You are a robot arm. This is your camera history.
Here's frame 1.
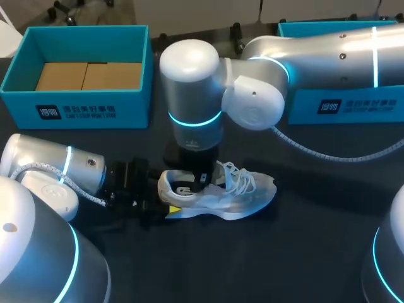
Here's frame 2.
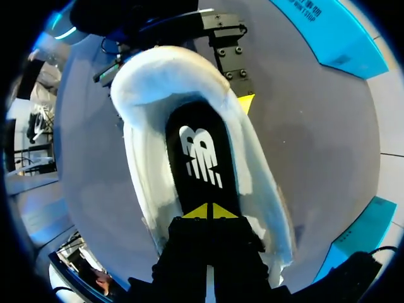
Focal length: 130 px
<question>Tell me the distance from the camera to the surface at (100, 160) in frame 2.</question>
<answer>around 15.6 cm</answer>
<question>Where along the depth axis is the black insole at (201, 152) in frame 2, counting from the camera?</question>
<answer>around 11.5 cm</answer>
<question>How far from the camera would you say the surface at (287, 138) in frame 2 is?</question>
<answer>around 15.3 cm</answer>
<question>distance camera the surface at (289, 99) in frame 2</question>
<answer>around 14.8 cm</answer>
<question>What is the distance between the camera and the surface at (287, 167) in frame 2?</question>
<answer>around 15.6 cm</answer>
